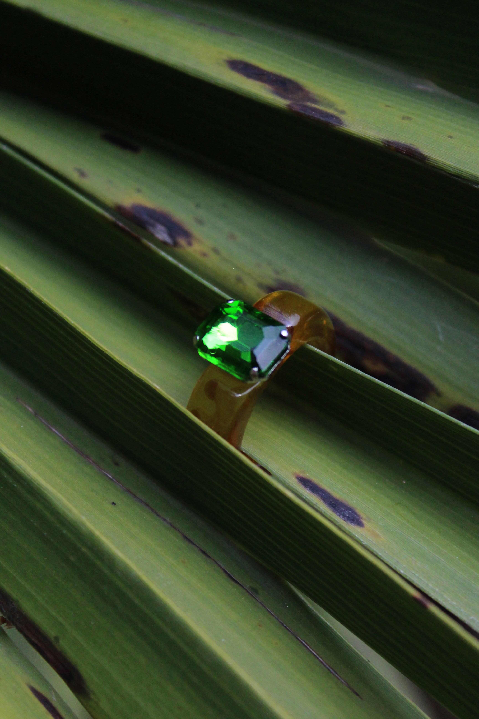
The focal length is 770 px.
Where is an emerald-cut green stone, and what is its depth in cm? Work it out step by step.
Position in the image: (242, 341)
Edges: (198, 328), (285, 353)
Size in the image = sqrt((285 - 198)^2 + (353 - 328)^2) = 91 px
True size: about 1.2 cm
Distance = focal length * true size / size in the image = 770 * 1.2 / 91 = 10.2 cm
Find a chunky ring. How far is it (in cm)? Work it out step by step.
Position in the image: (250, 354)
Edges: (196, 416), (302, 297)
Size in the image = sqrt((302 - 196)^2 + (416 - 297)^2) = 159 px
True size: about 2.1 cm
Distance = focal length * true size / size in the image = 770 * 2.1 / 159 = 10.2 cm
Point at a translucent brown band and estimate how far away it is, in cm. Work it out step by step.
Position in the image: (243, 396)
Edges: (205, 423), (314, 304)
Size in the image = sqrt((314 - 205)^2 + (423 - 304)^2) = 161 px
True size: about 2.2 cm
Distance = focal length * true size / size in the image = 770 * 2.2 / 161 = 10.5 cm
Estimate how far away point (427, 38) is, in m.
0.109
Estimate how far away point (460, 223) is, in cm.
10.5
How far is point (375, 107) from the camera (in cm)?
10.8
